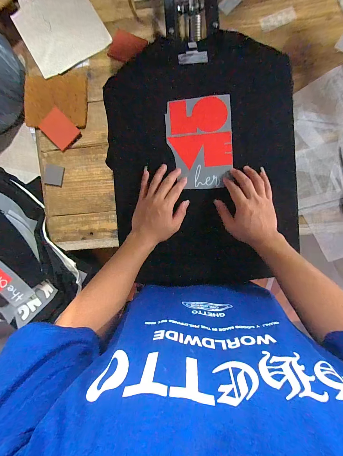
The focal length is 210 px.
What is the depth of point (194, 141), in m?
0.464
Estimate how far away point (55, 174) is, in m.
0.621
